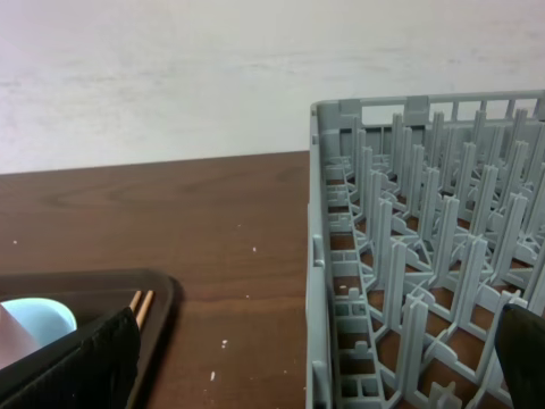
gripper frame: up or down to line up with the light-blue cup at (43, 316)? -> down
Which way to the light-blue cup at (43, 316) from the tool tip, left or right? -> left
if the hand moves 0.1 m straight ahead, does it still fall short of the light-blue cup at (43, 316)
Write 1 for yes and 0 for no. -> 1
